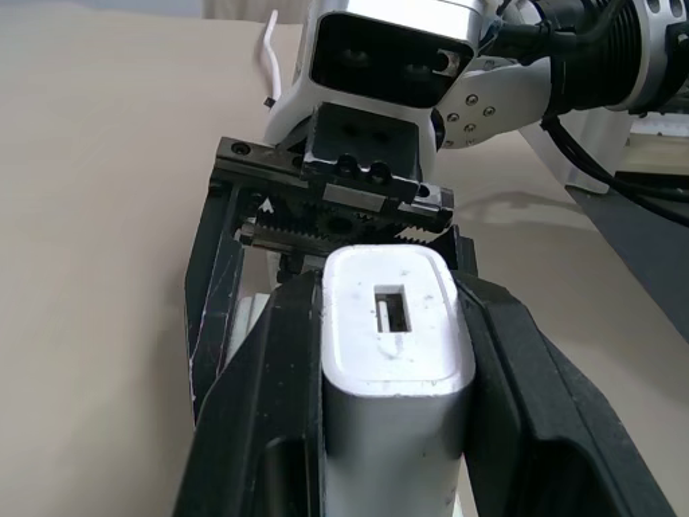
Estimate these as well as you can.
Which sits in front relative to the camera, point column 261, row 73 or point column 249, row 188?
In the depth comparison of point column 261, row 73 and point column 249, row 188, the closer one is point column 249, row 188.
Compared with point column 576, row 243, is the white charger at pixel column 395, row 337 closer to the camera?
yes
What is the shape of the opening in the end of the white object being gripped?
Rectangular
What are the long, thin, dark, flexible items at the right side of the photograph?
Black cables
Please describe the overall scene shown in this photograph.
A black robotic gripper holds a white block-like device with a small slot in its end. Behind it, white and black robotic hardware with exposed gear teeth and dark cables is visible. The equipment is positioned over a plain beige surface.
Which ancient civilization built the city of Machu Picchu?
The Inca civilization
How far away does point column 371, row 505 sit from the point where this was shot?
The range from the camera to point column 371, row 505 is 85 mm.
